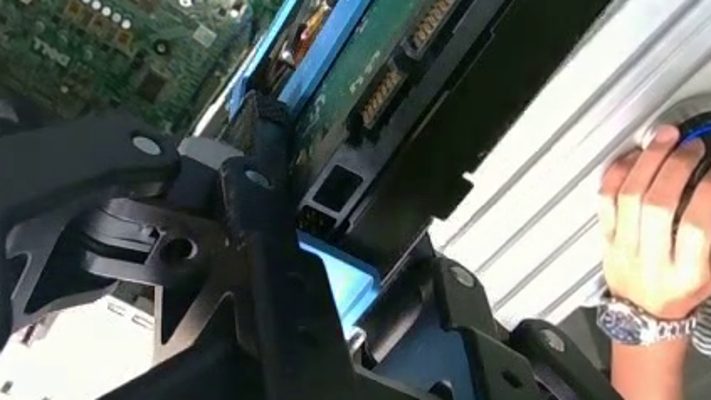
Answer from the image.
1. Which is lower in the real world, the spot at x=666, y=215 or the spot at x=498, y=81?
the spot at x=666, y=215
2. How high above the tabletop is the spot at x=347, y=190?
around 352mm
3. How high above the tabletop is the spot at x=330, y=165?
around 352mm
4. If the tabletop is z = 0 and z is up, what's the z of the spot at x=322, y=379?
around 401mm
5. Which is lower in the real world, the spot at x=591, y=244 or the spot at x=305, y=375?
the spot at x=591, y=244
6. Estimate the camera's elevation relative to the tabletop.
around 456mm
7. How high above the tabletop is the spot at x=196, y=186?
around 357mm
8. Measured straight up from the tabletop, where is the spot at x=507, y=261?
around 0mm
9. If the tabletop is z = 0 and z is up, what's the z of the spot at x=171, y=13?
around 23mm
